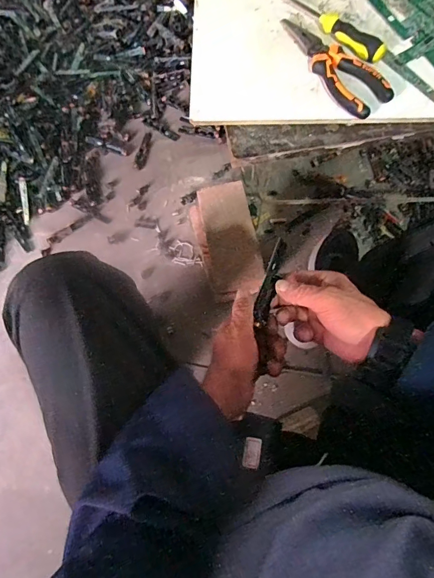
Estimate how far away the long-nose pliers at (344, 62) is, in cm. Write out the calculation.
Edge pixels: (281, 20), (370, 110)
Actual size parallel to the image plane ≈ 14.5 cm
Size in pixels = √((370 − 281)² + (110 − 20)²) = 127 px
Focal length ≈ 390 px
Distance = focal length × actual size / size in pixels = 390 × 14.5 / 127 = 44.5 cm
